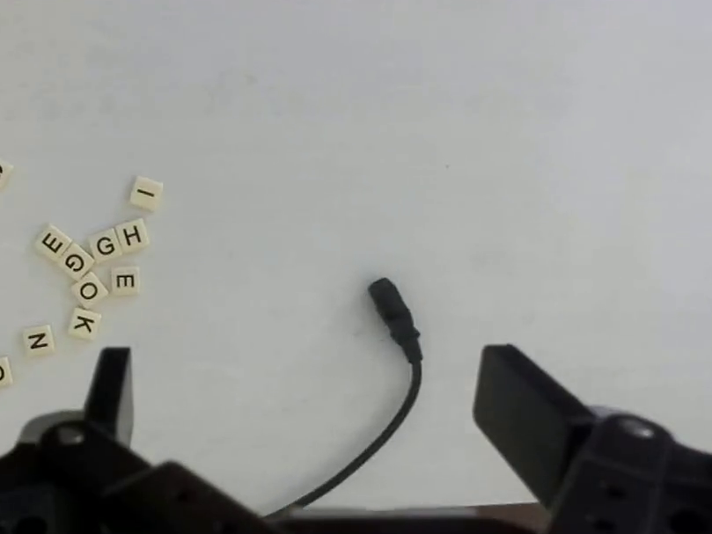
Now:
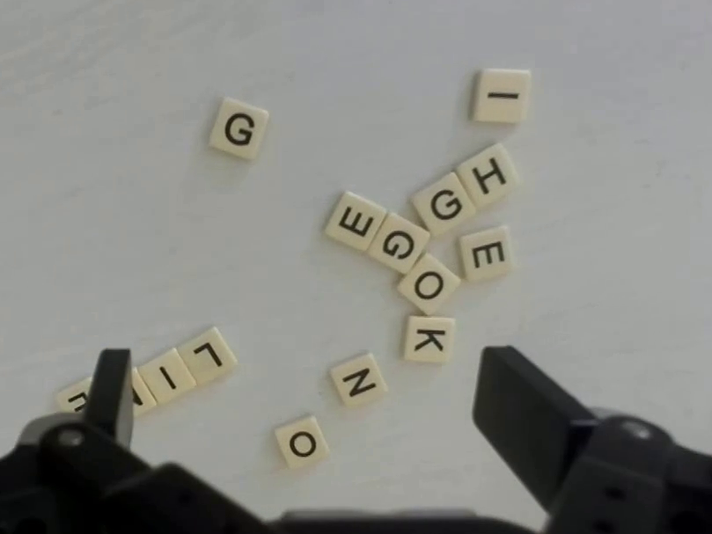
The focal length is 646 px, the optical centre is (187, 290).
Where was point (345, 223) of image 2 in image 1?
[45, 242]
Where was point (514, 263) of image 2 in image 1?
[139, 290]
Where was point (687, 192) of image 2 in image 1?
[240, 272]
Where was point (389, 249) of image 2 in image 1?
[68, 264]
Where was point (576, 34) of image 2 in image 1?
[191, 170]
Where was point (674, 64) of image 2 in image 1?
[240, 201]
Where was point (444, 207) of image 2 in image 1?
[104, 247]
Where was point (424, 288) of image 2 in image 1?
[85, 292]
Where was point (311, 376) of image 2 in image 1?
[9, 331]
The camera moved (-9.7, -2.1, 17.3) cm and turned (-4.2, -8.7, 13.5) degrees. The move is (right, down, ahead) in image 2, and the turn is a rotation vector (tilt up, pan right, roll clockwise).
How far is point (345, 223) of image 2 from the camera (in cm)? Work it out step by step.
In image 1: (45, 242)
Lens distortion: small
With the camera's turn undone = (45, 242) rotated by (4.2, 8.7, -13.5) degrees = (131, 219)
Parallax in x = 131 − 345 = -214 px
Pixels from centre = 131 − 187 = -56 px
Depth = (focal length × move right − pixels from centre × move ahead) / parallax = (646 × (-9.7) − (-56) × 17.3) / (-214) = (-6266.2 − (-968.8)) / (-214) = -5297.4 / (-214) = 24.8 cm
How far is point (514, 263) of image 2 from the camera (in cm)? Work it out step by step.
In image 1: (139, 290)
Lens distortion: small
With the camera's turn undone = (139, 290) rotated by (4.2, 8.7, -13.5) degrees = (232, 243)
Parallax in x = 232 − 514 = -282 px
Pixels from centre = 232 − 187 = 45 px
Depth = (focal length × move right − pixels from centre × move ahead) / parallax = (646 × (-9.7) − 45 × 17.3) / (-282) = (-6266.2 − 778.5) / (-282) = -7044.7 / (-282) = 25.0 cm
